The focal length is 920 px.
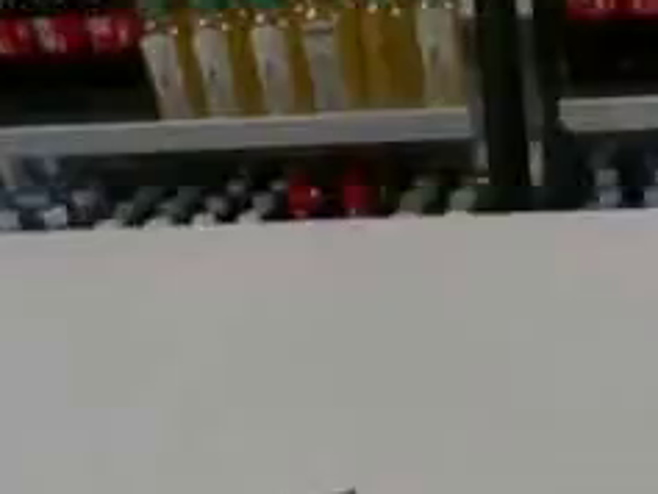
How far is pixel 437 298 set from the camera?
0.563 m

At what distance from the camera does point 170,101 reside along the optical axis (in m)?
1.275

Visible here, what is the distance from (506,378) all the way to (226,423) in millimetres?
144

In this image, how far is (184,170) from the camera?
5.006 feet

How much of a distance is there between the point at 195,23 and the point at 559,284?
80.4 centimetres

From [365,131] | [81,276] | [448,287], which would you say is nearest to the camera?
[448,287]

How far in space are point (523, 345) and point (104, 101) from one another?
3.105 feet

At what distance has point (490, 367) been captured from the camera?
1.573 feet

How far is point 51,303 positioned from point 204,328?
0.127 metres

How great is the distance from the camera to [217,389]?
0.510 m

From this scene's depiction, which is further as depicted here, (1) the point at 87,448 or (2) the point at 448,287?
(2) the point at 448,287

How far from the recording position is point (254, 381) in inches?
20.15

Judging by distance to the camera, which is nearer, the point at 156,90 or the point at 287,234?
the point at 287,234

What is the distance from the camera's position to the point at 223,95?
1252 millimetres

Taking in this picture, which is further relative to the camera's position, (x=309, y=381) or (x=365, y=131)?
(x=365, y=131)

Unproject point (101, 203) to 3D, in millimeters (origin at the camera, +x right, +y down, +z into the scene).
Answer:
(-324, -59, 1457)

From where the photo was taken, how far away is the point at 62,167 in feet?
5.158

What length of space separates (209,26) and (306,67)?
13.0cm

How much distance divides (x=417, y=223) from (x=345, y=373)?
0.195m

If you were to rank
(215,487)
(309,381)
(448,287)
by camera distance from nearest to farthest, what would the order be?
(215,487), (309,381), (448,287)

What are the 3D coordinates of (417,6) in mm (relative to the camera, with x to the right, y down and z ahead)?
(111, -289, 1137)

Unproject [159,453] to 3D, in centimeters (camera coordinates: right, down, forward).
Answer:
(-8.0, 10.1, 46.7)

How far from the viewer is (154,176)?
1533mm
